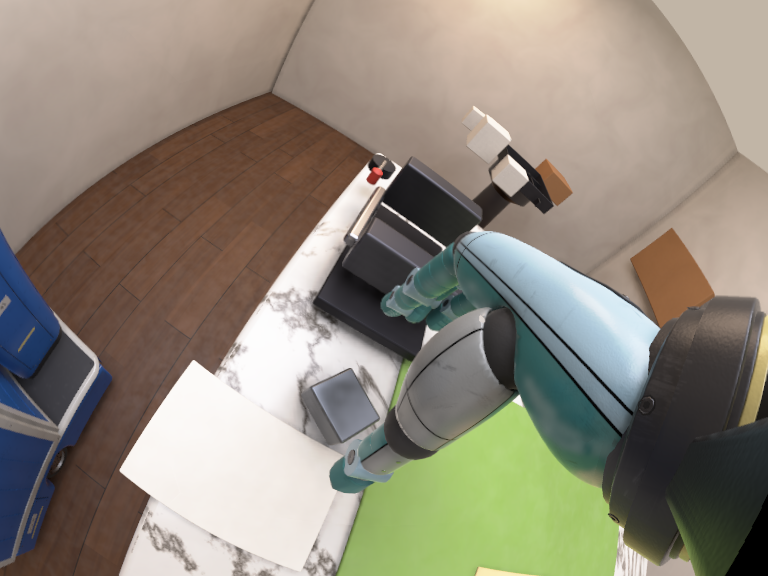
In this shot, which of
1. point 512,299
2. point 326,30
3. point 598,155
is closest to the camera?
point 512,299

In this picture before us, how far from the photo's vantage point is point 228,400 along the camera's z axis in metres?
0.236

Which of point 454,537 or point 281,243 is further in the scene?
point 281,243

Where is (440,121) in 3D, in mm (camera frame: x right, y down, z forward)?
(387, -1141, 1836)

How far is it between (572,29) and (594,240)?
5.384ft

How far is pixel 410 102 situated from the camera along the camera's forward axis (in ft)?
5.877

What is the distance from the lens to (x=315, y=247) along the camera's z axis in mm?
388

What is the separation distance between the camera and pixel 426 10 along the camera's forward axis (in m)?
1.302

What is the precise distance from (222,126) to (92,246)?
1075 mm

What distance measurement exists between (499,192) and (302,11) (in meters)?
1.793

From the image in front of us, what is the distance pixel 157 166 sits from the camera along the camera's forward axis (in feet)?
3.595

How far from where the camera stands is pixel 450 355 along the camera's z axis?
0.291 ft

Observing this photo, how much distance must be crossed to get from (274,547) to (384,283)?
0.290 meters

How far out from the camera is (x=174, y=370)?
790 mm

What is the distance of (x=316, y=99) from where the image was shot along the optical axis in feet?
6.277

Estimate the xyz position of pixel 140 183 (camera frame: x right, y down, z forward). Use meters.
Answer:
(-1.109, -0.476, 1.007)

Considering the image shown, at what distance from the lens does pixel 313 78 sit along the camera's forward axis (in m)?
1.795

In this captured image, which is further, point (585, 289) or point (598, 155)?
point (598, 155)

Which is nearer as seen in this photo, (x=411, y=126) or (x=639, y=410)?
(x=639, y=410)

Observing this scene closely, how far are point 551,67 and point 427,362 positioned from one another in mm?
2144

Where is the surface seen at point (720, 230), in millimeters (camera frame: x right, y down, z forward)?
(2315, -396, 1114)

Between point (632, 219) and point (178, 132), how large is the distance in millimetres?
3209

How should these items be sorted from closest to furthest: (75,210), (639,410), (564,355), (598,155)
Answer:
(639,410), (564,355), (75,210), (598,155)
